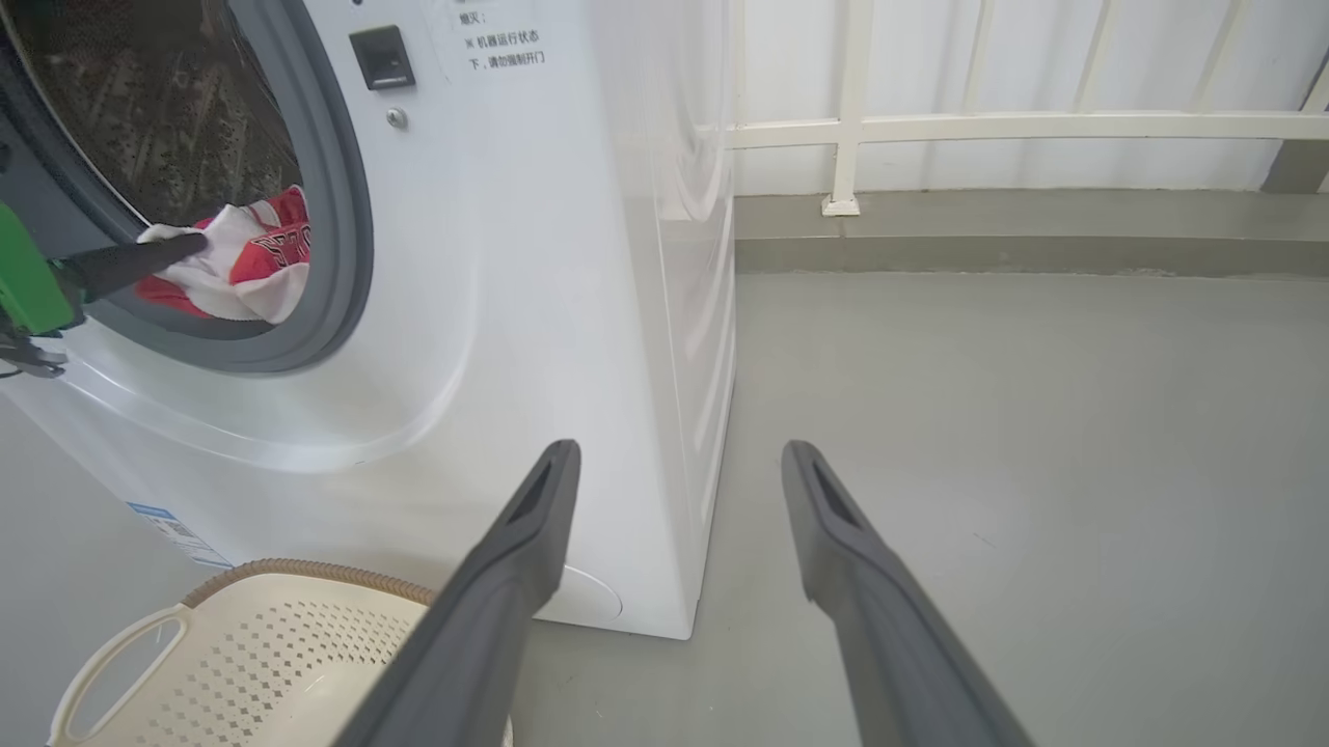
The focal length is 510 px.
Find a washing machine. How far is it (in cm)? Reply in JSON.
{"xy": [541, 258], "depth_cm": 22.6}
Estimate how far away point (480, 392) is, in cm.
28.8
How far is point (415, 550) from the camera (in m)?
0.424
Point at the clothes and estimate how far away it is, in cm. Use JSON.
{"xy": [261, 258], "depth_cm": 33.4}
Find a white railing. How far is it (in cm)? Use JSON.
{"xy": [936, 127], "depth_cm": 93.4}
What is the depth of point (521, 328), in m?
0.254
